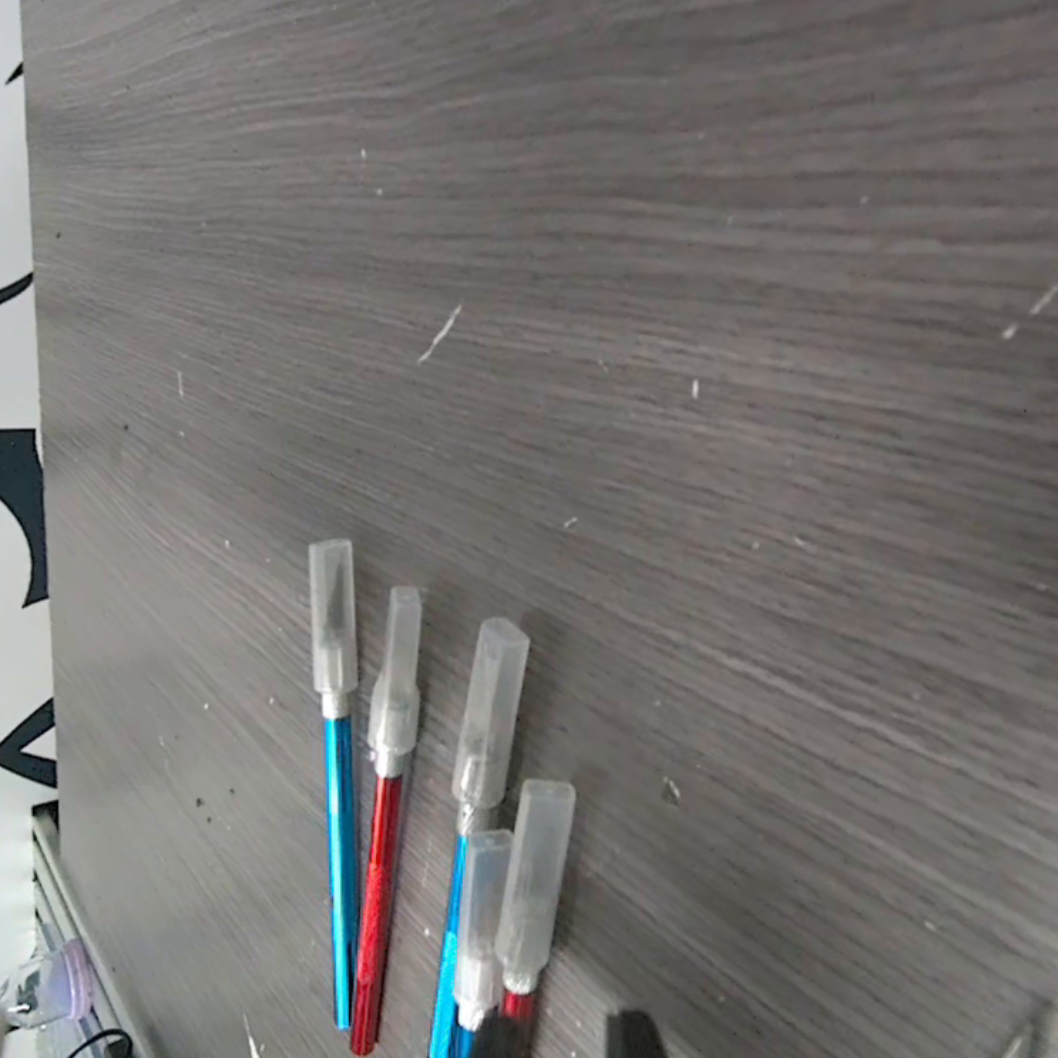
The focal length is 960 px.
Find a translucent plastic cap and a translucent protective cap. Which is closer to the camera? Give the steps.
Translucent plastic cap: at (395, 692), depth ≈ 24.0 cm
Translucent protective cap: at (329, 561), depth ≈ 26.4 cm
Depths: 24.0 < 26.4
Answer: translucent plastic cap
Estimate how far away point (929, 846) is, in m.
0.144
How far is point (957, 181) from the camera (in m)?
0.130
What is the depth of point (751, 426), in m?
0.161
